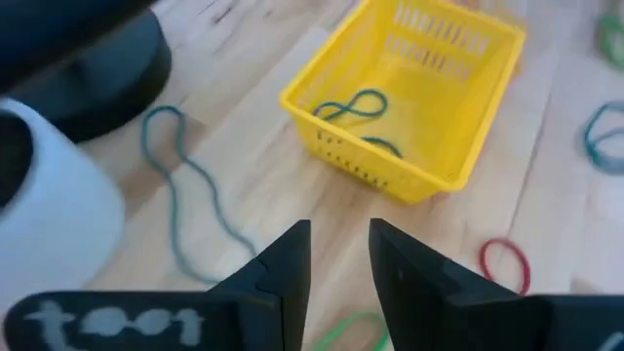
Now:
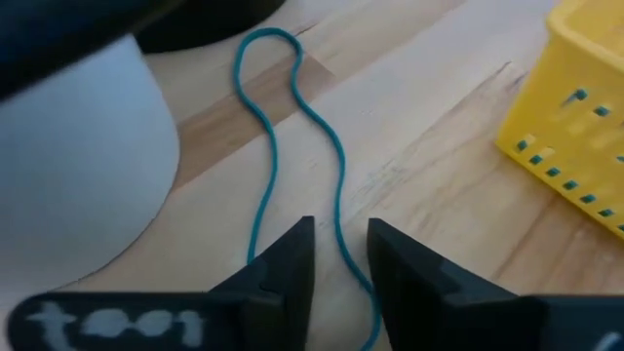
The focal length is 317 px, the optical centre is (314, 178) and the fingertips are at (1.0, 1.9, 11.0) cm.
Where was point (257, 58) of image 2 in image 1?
[157, 127]
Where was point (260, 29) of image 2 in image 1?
[154, 108]
